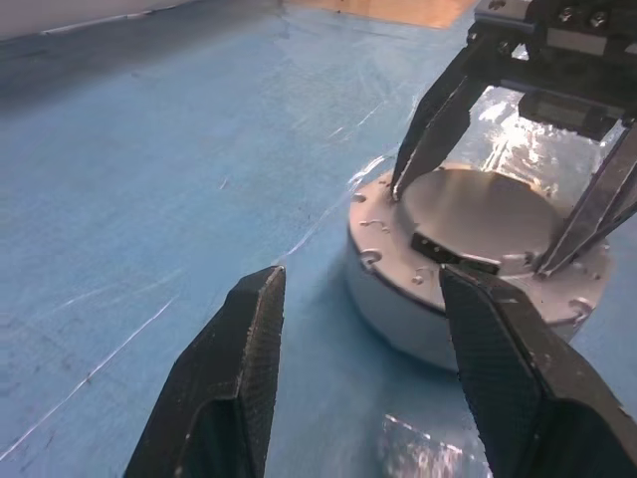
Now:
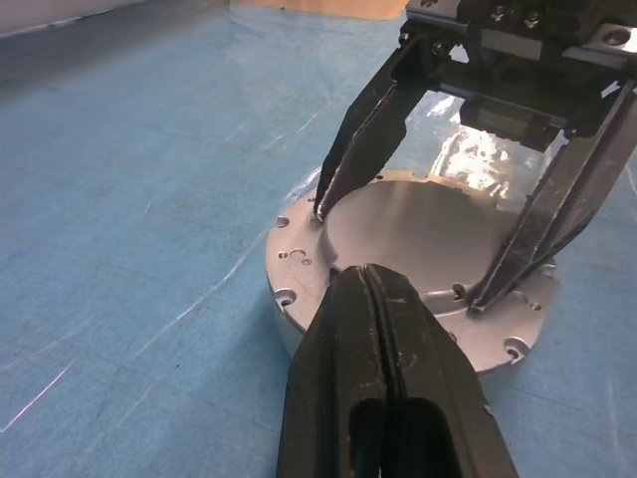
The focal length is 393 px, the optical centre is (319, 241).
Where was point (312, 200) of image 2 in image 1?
[383, 182]
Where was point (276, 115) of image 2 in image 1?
[336, 109]
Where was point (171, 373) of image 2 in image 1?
hidden
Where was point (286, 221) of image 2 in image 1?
[363, 198]
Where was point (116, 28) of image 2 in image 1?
[184, 22]
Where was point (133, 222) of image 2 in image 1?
[213, 193]
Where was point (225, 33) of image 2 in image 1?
[284, 32]
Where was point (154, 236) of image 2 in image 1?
[232, 206]
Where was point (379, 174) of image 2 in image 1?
[441, 165]
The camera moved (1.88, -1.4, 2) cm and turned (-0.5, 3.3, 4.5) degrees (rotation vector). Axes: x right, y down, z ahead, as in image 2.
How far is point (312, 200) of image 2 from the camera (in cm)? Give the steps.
Same point in image 1: (383, 182)
Lens distortion: small
Without the rotation = (383, 182) rotated by (0.5, -3.3, -4.5) degrees = (355, 175)
Parallax in x = 355 − 312 = 43 px
Pixels from centre = 355 − 319 = 36 px
Depth = (focal length × move right − pixels from centre × move ahead) ÷ parallax = (393 × 1.88 − 36 × 2) ÷ 43 = (738.84 − 72) ÷ 43 = 666.84 ÷ 43 = 15.5 cm
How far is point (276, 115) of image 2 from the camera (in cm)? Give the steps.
Same point in image 1: (336, 109)
Lens distortion: small
Without the rotation = (336, 109) rotated by (0.5, -3.3, -4.5) degrees = (303, 105)
Parallax in x = 303 − 276 = 27 px
Pixels from centre = 303 − 319 = -16 px
Depth = (focal length × move right − pixels from centre × move ahead) ÷ parallax = (393 × 1.88 − (-16) × 2) ÷ 27 = (738.84 − (-32)) ÷ 27 = 770.84 ÷ 27 = 28.5 cm
